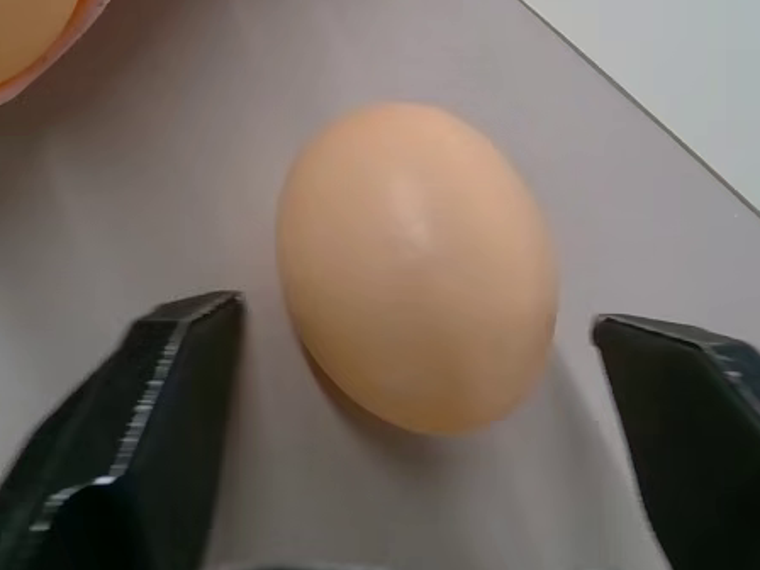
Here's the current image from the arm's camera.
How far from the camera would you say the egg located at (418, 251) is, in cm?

9.0 cm

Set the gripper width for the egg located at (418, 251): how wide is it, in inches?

1.6 in

